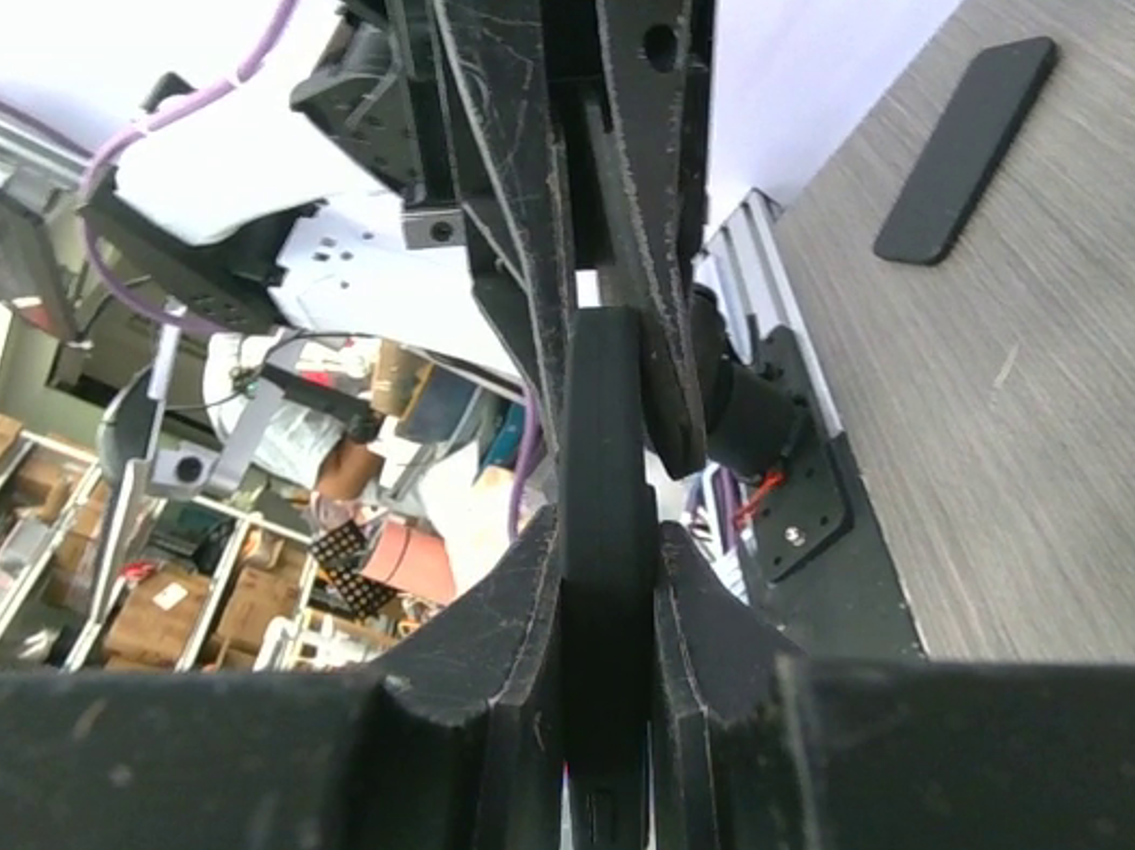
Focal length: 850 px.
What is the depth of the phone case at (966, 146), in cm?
49.6
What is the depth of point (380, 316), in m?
0.491
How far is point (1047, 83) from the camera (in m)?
0.484
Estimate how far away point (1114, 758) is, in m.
0.032
